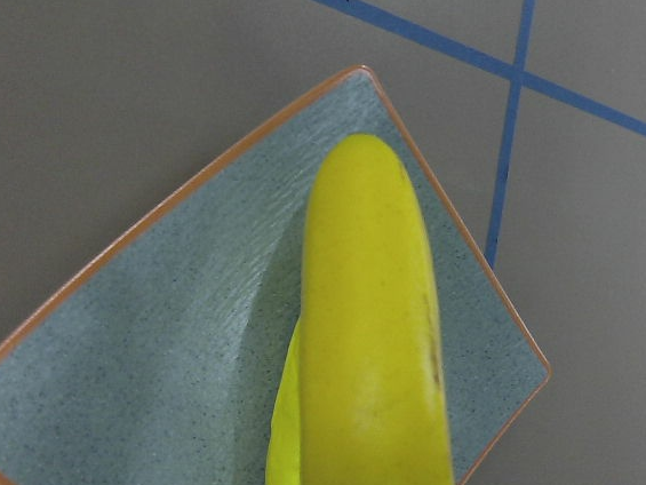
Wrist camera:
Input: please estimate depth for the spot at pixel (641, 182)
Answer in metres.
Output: About 0.431 m
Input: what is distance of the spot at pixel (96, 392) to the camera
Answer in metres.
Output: About 0.203 m
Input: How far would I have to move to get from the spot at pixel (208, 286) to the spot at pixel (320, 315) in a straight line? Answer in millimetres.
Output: About 86 mm
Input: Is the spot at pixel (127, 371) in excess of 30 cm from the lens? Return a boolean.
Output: False
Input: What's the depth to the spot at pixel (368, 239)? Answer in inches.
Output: About 6.3 in
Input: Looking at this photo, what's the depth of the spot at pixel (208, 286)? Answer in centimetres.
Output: About 22.4 cm
